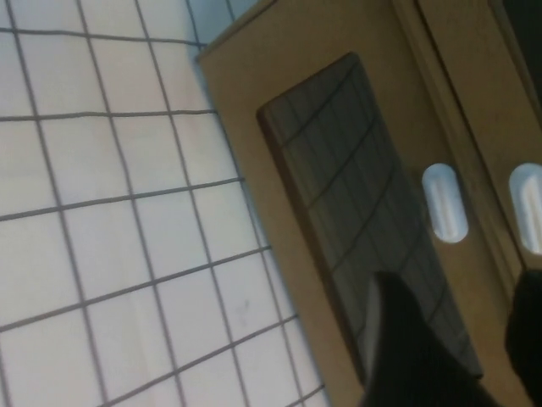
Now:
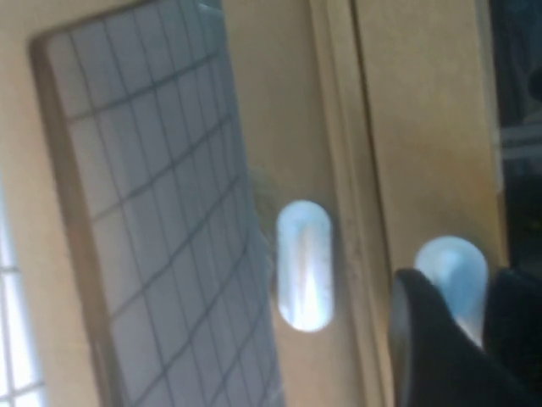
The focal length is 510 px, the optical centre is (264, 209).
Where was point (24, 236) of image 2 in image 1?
[271, 225]
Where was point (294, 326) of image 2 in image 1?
[445, 241]
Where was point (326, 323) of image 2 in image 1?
[465, 234]
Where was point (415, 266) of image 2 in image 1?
[509, 188]
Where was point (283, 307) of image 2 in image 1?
[436, 231]
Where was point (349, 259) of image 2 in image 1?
[470, 193]
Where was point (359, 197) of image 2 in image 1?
[467, 154]
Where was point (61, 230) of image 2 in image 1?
[292, 216]
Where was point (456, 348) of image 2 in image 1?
on the gripper
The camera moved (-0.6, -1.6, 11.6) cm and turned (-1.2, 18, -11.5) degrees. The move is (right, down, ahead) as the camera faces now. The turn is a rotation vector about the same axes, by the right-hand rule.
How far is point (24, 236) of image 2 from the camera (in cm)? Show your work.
In image 1: (271, 225)
Lens distortion: small
With the camera's turn undone = (271, 225) rotated by (1.2, -18, 11.5) degrees = (105, 199)
Disparity in x = 105 − 24 = 81 px
Pixels from centre = 105 − 264 = -159 px
Depth = (focal length × move right − pixels from centre × move ahead) / disparity = (510 × (-0.6) − (-159) × 11.6) / 81 = (-306 − (-1844.4)) / 81 = 1538.4 / 81 = 19.0 cm
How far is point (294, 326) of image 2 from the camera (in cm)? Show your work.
In image 1: (445, 241)
Lens distortion: small
With the camera's turn undone = (445, 241) rotated by (1.2, -18, 11.5) degrees = (270, 247)
Disparity in y = 247 − 326 = -79 px
Pixels from centre = 247 − 209 = 38 px
Depth = (focal length × move down − pixels from centre × move ahead) / disparity = (510 × (-1.6) − 38 × 11.6) / (-79) = (-816 − 440.8) / (-79) = -1256.8 / (-79) = 15.9 cm
